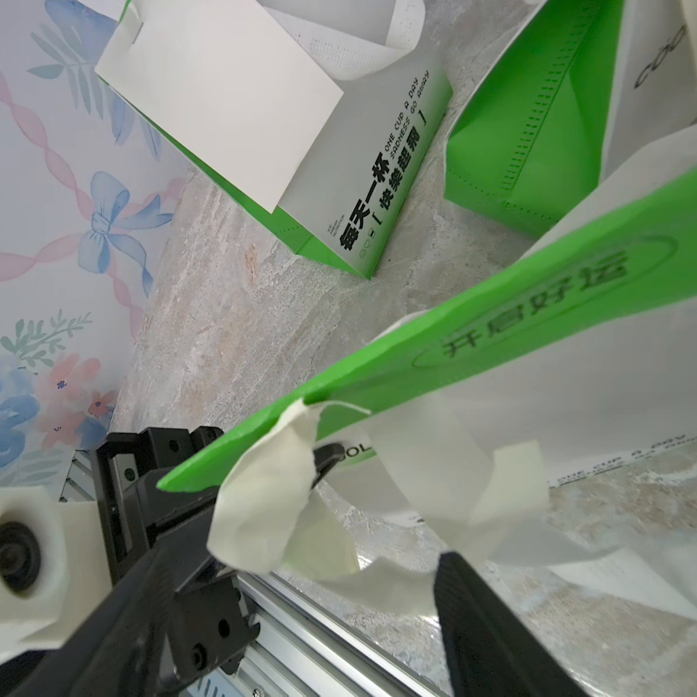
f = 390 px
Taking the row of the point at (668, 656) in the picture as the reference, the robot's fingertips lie above it.
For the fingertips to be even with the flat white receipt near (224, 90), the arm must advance 22.6 centimeters.
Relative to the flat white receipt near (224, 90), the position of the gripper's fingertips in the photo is lower.
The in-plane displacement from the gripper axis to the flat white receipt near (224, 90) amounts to 5.7 centimeters left and 11.4 centimeters up.
